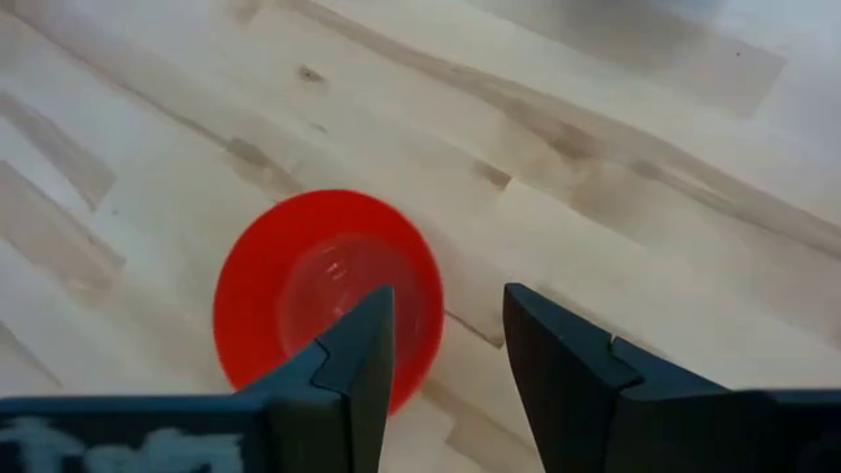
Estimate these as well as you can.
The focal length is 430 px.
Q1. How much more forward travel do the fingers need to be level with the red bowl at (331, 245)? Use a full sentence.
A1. The forward distance from the fingertips along the tool axis to the red bowl at (331, 245) is 5.2in.

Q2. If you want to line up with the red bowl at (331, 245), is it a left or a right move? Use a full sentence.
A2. Aligning the TCP with the red bowl at (331, 245) requires a shift to the left.

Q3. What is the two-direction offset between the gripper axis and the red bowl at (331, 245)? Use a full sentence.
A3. The in-plane displacement from the gripper axis to the red bowl at (331, 245) amounts to 2.4in left and 1.4in down.

